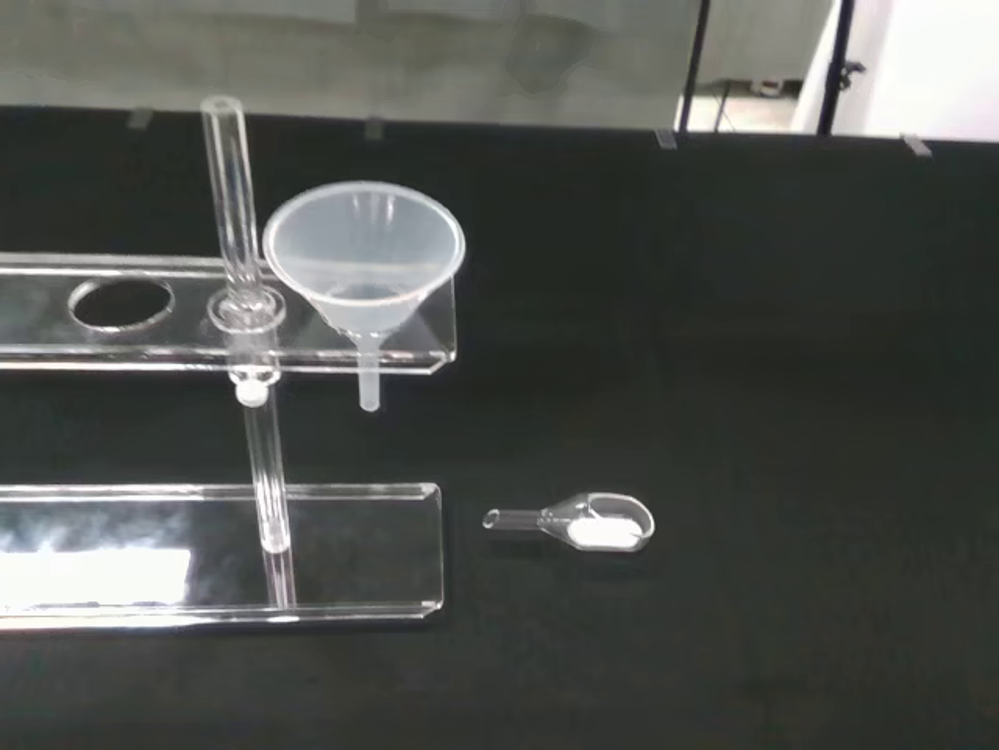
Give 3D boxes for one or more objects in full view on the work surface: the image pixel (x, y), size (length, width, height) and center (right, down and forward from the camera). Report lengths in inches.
1. clear glass scoop: [593, 521]; [4.1, 1.2, 0.8]; [1.8, 3.7, 23.4] in

